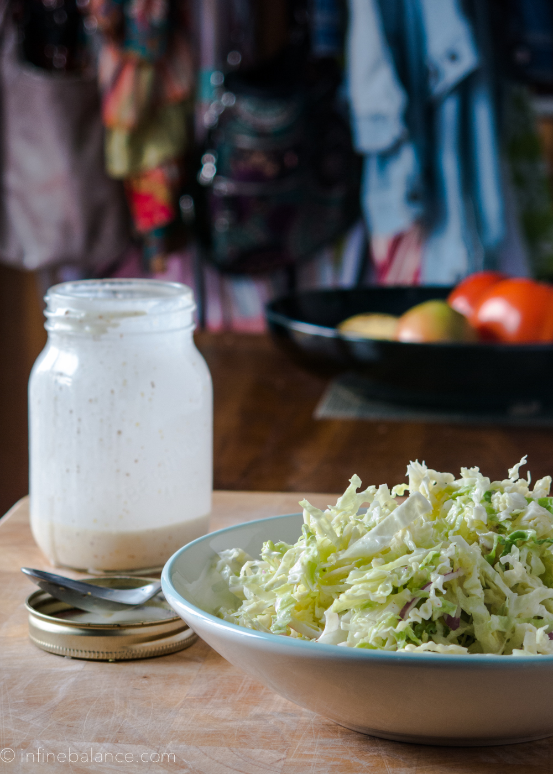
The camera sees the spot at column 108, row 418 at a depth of 677 millimeters.
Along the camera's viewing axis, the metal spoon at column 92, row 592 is 621 millimeters out.
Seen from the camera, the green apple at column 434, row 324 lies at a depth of 1051 millimeters.
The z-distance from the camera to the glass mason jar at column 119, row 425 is 677 millimeters.
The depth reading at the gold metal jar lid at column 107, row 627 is 597 millimeters.
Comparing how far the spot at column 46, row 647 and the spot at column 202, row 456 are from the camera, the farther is the spot at column 202, row 456.
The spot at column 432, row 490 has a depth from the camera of 574 millimeters.
